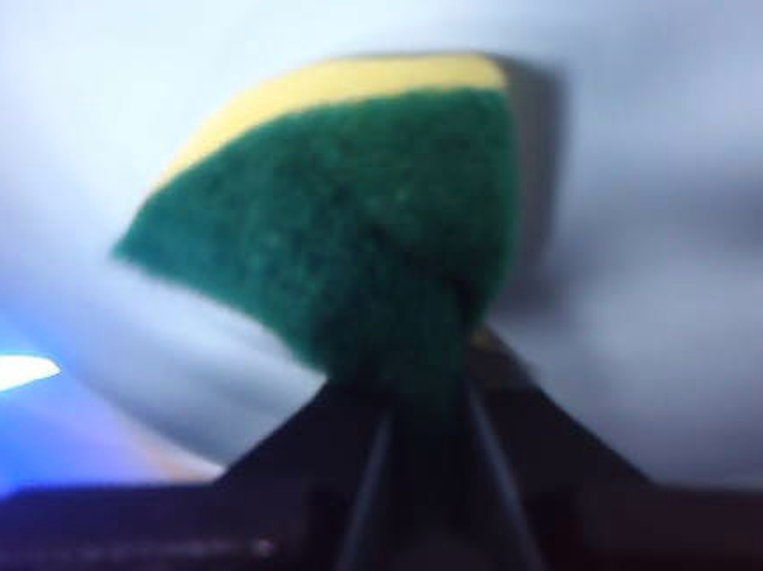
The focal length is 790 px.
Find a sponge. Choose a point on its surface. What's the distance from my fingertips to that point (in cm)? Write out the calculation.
Where the fingertips would meet: pixel (427, 332), depth ≈ 13.4 cm
Sponge: pixel (337, 207), depth ≈ 11.9 cm
Forward = object depth - fingertip depth = 11.9 - 13.4 = -1.5 cm
Right of the fingertips ≈ -1.4 cm
Down from the fingertips ≈ -2.2 cm
Total distance = sqrt(forward^2 + right^2 + down^2) = sqrt((-1.5)^2 + (-1.4)^2 + (-2.2)^2) = 3.0 cm
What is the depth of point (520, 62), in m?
0.13
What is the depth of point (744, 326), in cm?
14.5
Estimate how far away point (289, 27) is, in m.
0.13
